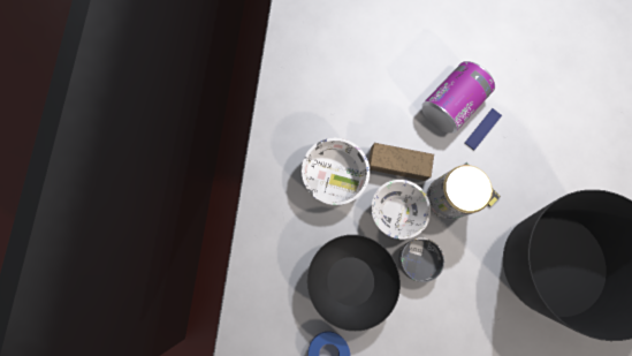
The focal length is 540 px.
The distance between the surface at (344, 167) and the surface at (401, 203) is 11 cm.
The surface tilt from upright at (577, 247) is 90°.
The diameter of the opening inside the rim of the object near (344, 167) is 10 cm.
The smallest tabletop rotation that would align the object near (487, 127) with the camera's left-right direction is 50°.
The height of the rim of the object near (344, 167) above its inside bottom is 4 cm.
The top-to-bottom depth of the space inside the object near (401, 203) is 4 cm.
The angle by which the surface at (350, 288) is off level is 0°.
